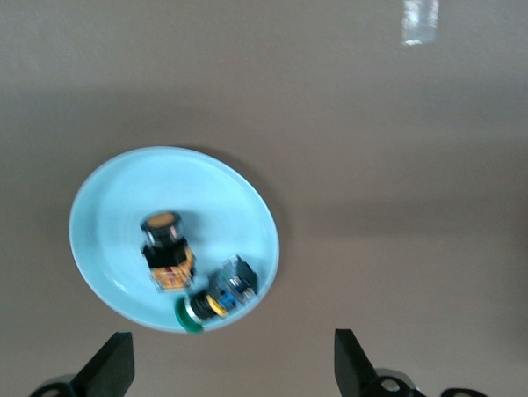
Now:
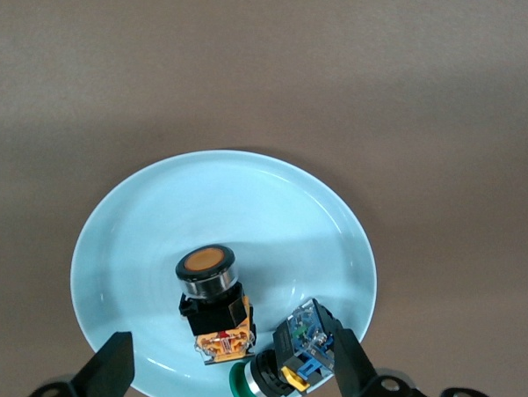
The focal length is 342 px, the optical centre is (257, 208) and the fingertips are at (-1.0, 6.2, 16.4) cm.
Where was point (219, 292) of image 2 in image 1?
[169, 244]
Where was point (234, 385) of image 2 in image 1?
[177, 311]
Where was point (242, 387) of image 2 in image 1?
[183, 313]
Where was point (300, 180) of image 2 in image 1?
[230, 175]
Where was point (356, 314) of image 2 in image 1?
[266, 269]
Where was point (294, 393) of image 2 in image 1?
[216, 317]
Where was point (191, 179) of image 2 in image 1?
[157, 163]
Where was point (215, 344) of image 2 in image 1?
[164, 277]
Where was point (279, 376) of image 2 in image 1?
[206, 303]
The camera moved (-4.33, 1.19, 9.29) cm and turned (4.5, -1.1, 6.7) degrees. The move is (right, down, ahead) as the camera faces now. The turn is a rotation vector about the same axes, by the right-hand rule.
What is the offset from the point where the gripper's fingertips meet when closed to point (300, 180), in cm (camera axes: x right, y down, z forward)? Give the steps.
In image 1: (230, 175)
Lens distortion: small
Without the rotation = (230, 175) rotated by (-4.5, 1.1, -6.7) degrees = (235, 205)
Disparity in x = 235 - 300 = -65 px
Pixels from centre = 235 - 257 = -22 px
Depth = (focal length · move right - pixels from centre · move ahead) / disparity = (342 · (-4.33) - (-22) · 9.29) / (-65) = (-1480.86 - (-204.38)) / (-65) = -1276.48 / (-65) = 19.6 cm
Right of the camera = (x - centre x) · depth / focal length = (300 - 257) · 19.6 / 342 = 2.5 cm
Down from the camera = (y - centre y) · depth / focal length = (180 - 208) · 19.6 / 342 = -1.6 cm
Offset = (right, down, depth) - fingertips = (2.5, -1.6, 19.6) - (-1.0, 6.2, 16.4) = (3.5, -7.8, 3.2) cm
Would closing now pinch that exact spot? no
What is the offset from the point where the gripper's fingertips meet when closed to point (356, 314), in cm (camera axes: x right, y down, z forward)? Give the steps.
In image 1: (266, 269)
Lens distortion: small
Without the rotation = (266, 269) rotated by (-4.5, 1.1, -6.7) degrees = (282, 295)
Disparity in x = 282 - 356 = -74 px
Pixels from centre = 282 - 257 = 25 px
Depth = (focal length · move right - pixels from centre · move ahead) / disparity = (342 · (-4.33) - 25 · 9.29) / (-74) = (-1480.86 - 232.25) / (-74) = -1713.11 / (-74) = 23.2 cm
Right of the camera = (x - centre x) · depth / focal length = (356 - 257) · 23.2 / 342 = 6.7 cm
Down from the camera = (y - centre y) · depth / focal length = (314 - 208) · 23.2 / 342 = 7.2 cm
Offset = (right, down, depth) - fingertips = (6.7, 7.2, 23.2) - (-1.0, 6.2, 16.4) = (7.7, 1.0, 6.8) cm
Would closing now pinch that exact spot? no
